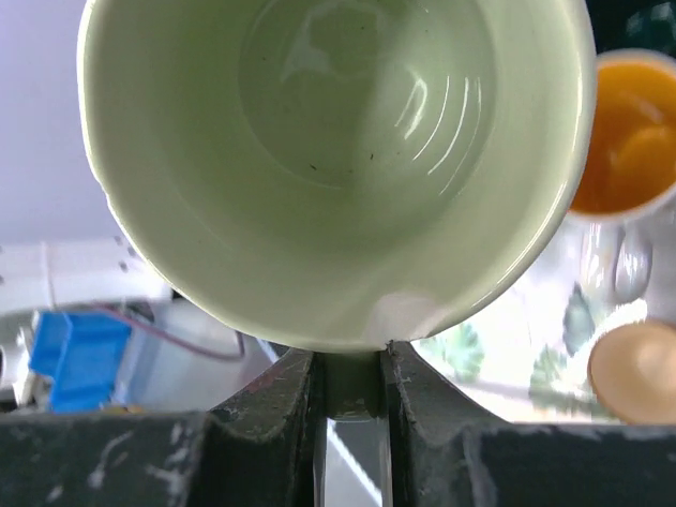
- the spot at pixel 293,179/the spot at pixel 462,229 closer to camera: the spot at pixel 462,229
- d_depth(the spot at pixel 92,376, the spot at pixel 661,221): 61.4 cm
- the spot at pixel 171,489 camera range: 3.2 cm
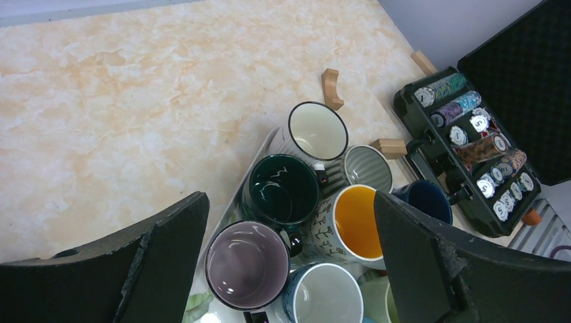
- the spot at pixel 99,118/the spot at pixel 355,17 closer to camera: the spot at pixel 99,118
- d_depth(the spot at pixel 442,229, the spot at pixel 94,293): 3.1 cm
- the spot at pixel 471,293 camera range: 6.9 cm
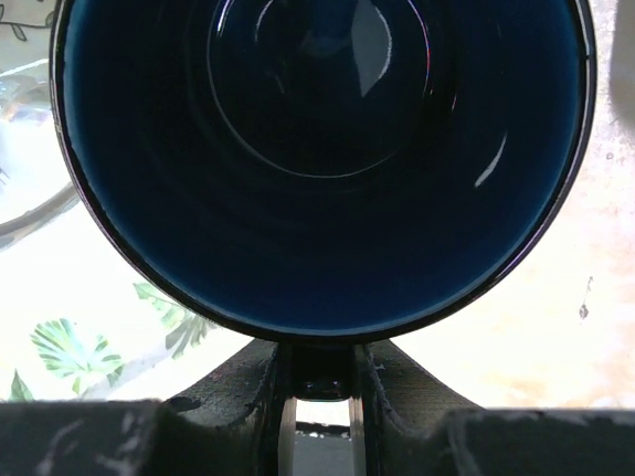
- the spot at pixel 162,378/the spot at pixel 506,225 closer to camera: the spot at pixel 506,225
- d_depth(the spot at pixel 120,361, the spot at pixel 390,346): 19.8 cm
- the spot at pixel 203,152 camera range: 12.7 cm
